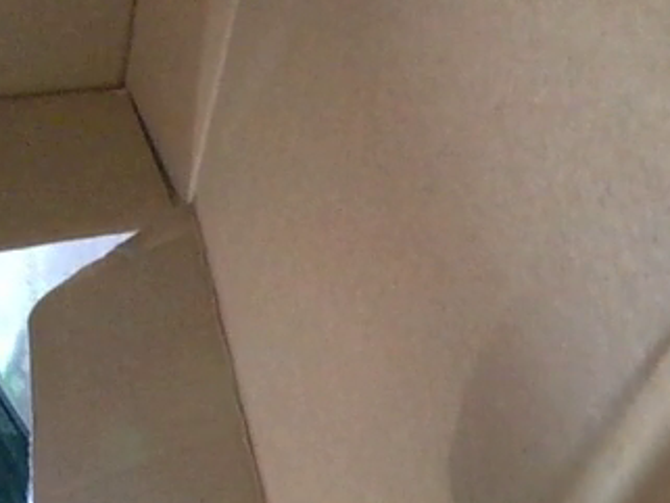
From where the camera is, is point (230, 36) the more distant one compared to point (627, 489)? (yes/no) yes
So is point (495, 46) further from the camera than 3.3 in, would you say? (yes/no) yes
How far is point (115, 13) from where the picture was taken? 9.5 in
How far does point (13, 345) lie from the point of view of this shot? 16.7 in
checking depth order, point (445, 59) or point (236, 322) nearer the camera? point (445, 59)
